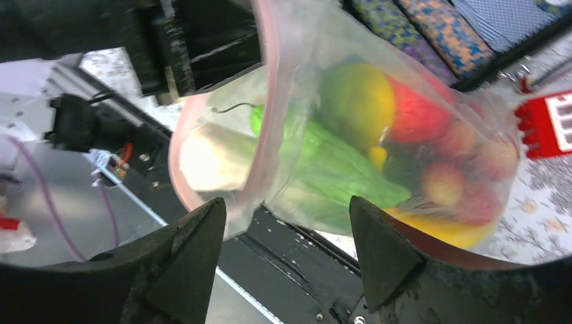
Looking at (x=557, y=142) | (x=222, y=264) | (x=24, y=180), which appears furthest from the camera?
(x=24, y=180)

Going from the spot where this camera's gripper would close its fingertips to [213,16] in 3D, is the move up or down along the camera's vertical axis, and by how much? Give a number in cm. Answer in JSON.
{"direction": "up", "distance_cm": 9.5}

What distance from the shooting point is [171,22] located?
131 millimetres

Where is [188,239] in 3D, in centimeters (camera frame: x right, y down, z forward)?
(-3.3, 2.5, 9.7)

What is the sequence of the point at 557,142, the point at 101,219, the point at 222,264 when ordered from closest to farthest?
the point at 557,142, the point at 222,264, the point at 101,219

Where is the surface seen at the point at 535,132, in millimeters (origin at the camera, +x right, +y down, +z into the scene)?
(254, -34, 297)

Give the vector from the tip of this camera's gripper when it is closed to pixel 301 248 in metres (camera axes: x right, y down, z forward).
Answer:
(0.018, 0.099, 0.260)

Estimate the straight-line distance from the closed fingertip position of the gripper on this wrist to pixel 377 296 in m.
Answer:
0.06

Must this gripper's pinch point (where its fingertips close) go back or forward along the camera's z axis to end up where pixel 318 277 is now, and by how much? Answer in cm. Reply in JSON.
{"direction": "forward", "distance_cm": 24.6}

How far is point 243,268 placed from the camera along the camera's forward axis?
0.44 meters

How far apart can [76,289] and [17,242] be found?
799 mm

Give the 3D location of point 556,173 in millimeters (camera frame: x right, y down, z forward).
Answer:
(287, 9, 310)

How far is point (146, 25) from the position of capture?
133 millimetres

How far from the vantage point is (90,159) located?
0.60 metres

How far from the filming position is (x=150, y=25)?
5.22 inches

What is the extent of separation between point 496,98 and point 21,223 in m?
0.91

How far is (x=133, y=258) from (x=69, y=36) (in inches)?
4.52

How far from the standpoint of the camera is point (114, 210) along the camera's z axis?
55.5cm

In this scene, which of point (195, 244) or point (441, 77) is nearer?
point (195, 244)

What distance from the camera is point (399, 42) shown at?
13.34 inches

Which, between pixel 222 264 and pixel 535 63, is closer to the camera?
pixel 535 63

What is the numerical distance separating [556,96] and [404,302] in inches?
13.15

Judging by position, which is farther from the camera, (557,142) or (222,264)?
(222,264)

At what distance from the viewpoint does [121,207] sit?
1.801ft

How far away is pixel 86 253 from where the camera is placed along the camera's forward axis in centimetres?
57.5

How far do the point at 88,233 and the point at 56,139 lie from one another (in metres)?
0.24

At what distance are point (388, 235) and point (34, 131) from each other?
0.50 metres
